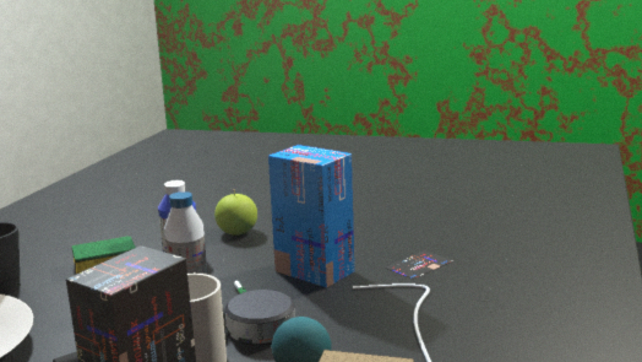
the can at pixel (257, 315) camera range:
87.1 centimetres
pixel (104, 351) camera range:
65.4 centimetres
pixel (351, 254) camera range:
105.2 centimetres
